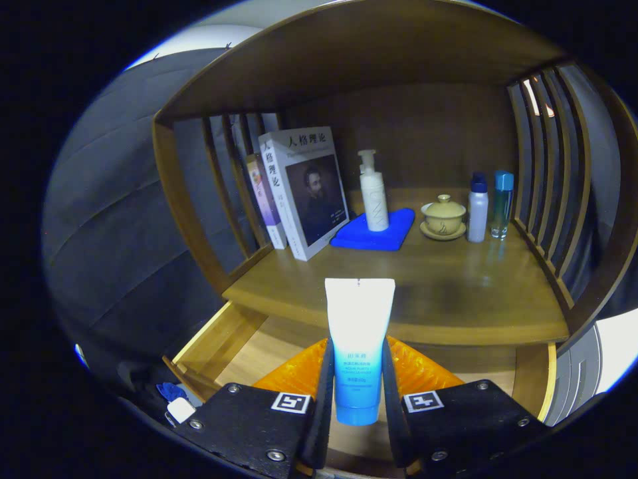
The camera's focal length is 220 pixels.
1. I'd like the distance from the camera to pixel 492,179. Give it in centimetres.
about 34.4 centimetres
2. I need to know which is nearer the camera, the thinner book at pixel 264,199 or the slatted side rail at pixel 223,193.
the slatted side rail
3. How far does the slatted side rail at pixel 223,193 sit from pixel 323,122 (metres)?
about 0.305 metres
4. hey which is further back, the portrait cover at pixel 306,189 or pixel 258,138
the portrait cover at pixel 306,189
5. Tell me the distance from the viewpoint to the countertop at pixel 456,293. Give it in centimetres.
about 23.2 centimetres
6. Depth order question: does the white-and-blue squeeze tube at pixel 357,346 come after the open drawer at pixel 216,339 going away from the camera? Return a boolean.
false
